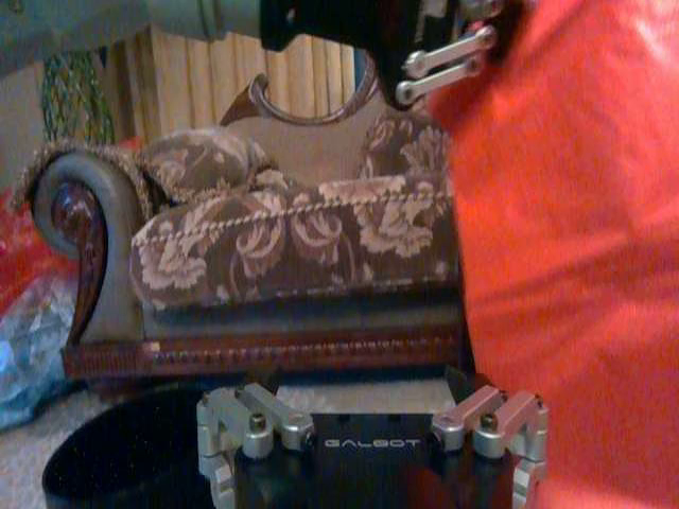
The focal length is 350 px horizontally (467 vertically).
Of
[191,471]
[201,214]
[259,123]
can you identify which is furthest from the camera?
[259,123]

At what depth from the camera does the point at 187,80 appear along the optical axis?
2404mm

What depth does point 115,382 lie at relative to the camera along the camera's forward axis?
1.090m

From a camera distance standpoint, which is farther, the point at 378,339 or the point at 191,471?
the point at 378,339

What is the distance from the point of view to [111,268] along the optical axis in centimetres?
102.0

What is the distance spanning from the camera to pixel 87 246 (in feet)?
3.310

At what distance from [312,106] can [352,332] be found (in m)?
1.697

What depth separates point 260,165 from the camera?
1.605 metres

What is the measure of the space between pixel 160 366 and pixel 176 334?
0.095 metres

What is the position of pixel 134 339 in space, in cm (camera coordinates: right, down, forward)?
(-64.5, 18.2, 105.4)

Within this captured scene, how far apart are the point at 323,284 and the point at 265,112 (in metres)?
1.188

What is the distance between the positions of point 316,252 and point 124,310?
0.623 m

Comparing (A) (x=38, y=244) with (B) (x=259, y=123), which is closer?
(A) (x=38, y=244)

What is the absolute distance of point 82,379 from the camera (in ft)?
3.528

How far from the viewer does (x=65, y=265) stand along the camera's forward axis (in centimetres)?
114.1

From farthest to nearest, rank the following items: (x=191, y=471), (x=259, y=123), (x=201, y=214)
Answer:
(x=259, y=123)
(x=201, y=214)
(x=191, y=471)

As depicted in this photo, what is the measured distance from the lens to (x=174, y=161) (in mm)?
1054

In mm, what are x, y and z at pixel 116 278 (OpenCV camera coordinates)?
(-680, 39, 1022)

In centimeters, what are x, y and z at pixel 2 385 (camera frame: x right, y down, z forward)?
(-98.8, 27.0, 99.2)

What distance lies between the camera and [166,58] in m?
2.374

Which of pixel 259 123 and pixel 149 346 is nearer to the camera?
pixel 149 346

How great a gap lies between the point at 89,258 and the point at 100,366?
25.7 cm

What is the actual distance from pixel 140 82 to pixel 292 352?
2196 millimetres
